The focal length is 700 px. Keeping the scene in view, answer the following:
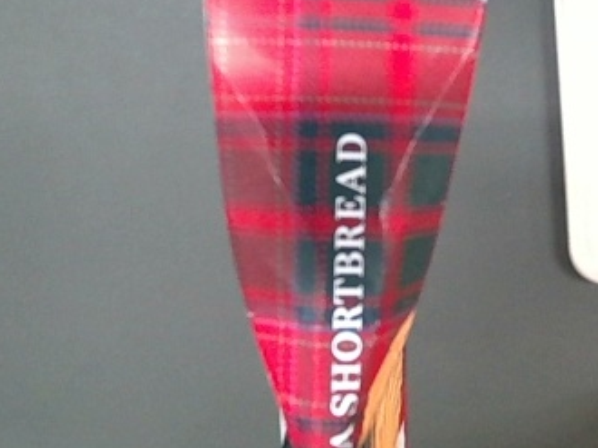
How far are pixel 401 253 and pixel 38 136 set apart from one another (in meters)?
0.522

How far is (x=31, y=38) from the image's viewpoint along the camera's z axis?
557mm

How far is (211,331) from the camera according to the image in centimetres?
60.5

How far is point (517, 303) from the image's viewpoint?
0.580 metres

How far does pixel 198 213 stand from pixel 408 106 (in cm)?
49.0

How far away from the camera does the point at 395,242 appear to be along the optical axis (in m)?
0.106

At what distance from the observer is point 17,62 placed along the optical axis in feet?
1.846

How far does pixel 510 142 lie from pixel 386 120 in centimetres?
47.7

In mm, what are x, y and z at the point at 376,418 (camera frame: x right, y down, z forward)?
(14, 36, 130)

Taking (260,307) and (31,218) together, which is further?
(31,218)

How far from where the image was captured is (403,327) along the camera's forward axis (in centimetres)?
11.5

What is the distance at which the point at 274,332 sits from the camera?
111 mm

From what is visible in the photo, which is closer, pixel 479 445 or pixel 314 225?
pixel 314 225

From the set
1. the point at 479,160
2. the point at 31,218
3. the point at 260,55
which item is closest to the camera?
the point at 260,55

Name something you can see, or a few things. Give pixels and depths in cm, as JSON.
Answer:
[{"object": "box", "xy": [337, 227], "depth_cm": 10.4}]

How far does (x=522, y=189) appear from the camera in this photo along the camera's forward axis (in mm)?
557

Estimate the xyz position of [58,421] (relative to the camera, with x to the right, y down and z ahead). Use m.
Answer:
(-0.204, 0.169, 0.636)
